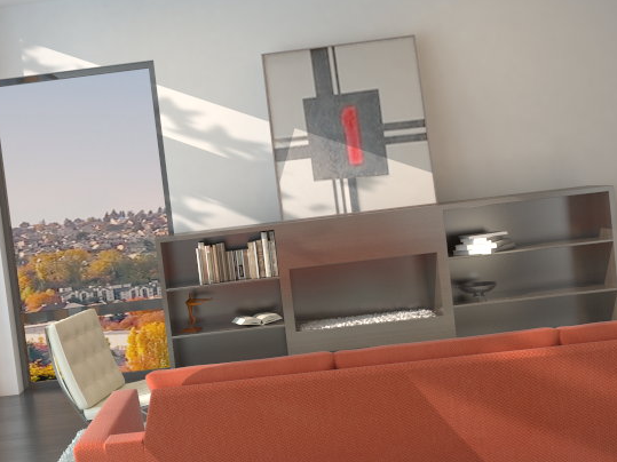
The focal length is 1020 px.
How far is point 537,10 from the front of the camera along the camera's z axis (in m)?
8.30

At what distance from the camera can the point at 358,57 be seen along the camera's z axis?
8080 mm

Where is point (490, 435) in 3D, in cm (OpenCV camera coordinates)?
(61, 69, 352)

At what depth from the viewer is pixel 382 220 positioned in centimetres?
762

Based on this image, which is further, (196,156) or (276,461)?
(196,156)

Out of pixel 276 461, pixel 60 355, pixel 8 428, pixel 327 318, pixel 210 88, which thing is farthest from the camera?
pixel 210 88

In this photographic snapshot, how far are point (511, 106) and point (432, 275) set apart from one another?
162 centimetres

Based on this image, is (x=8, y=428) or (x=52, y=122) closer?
(x=8, y=428)

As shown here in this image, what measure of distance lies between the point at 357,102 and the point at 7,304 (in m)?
3.24

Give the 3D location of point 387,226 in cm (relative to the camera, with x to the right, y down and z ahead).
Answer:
(58, -3, 762)

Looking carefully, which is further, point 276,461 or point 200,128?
point 200,128

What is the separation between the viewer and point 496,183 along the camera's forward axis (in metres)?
8.34

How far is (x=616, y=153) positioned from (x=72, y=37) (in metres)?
4.45

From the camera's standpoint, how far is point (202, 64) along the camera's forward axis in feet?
26.8

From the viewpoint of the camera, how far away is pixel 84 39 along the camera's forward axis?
812 cm

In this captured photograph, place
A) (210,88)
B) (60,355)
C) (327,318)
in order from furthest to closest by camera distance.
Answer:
(210,88), (327,318), (60,355)

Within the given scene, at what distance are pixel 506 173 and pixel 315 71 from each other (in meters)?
1.74

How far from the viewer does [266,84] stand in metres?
8.03

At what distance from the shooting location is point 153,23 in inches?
321

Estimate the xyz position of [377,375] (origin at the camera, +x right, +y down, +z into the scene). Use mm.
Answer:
(228, 486, 3437)

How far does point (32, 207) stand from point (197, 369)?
16.8 ft

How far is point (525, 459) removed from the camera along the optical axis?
355 centimetres

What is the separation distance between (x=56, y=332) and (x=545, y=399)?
294 centimetres
